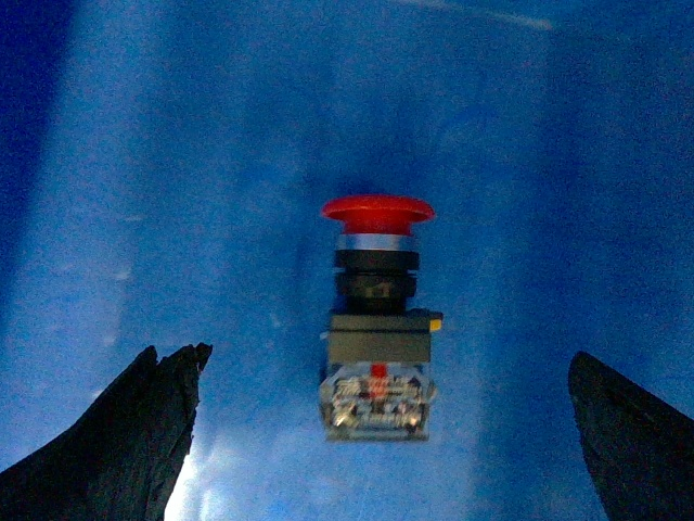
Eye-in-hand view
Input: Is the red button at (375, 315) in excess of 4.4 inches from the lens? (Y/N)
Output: Y
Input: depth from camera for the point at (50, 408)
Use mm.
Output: I'd say 158 millimetres.
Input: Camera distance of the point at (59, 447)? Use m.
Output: It's about 0.067 metres away.
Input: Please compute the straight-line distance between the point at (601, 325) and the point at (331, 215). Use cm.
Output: 12.8 centimetres
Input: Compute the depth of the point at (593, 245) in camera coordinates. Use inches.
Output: That's 7.5 inches.
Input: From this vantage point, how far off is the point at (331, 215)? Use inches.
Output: Its depth is about 6.2 inches.
